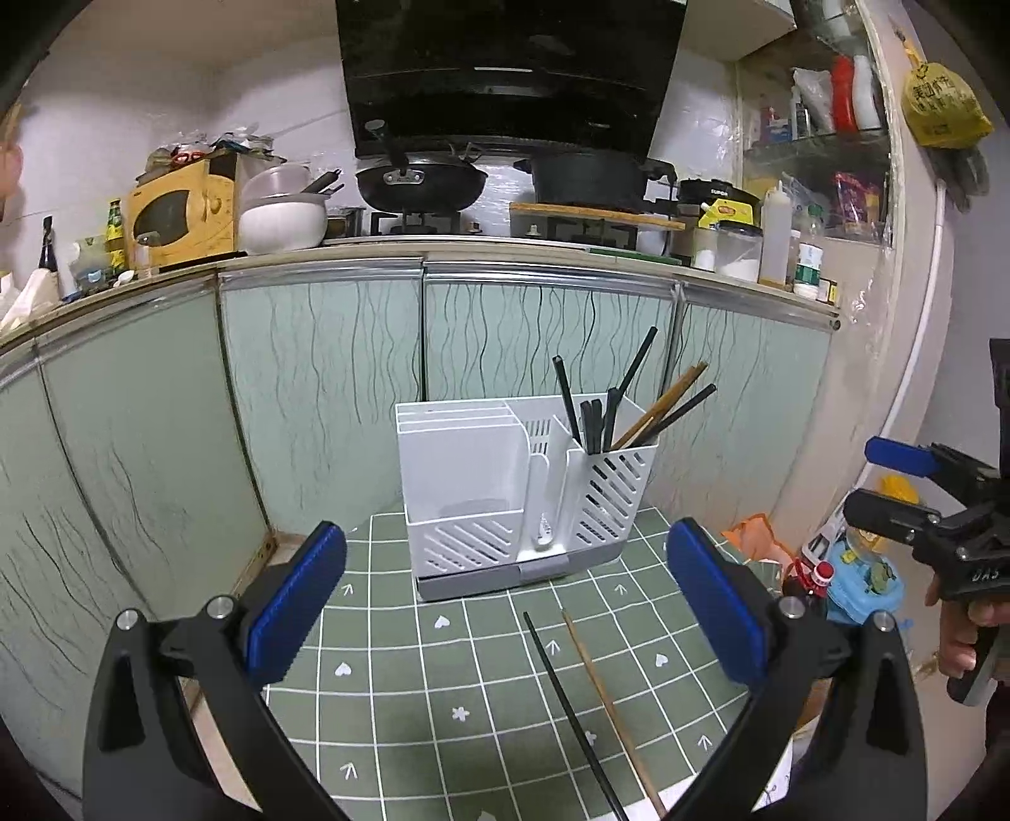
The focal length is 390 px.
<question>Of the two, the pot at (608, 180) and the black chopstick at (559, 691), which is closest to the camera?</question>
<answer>The black chopstick is nearer.</answer>
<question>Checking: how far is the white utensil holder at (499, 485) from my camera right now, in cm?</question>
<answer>34.0 centimetres, roughly.</answer>
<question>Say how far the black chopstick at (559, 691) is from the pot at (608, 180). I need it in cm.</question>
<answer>Best guess: 90.6 centimetres.</answer>
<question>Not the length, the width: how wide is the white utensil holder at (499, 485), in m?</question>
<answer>Probably around 0.165 metres.</answer>
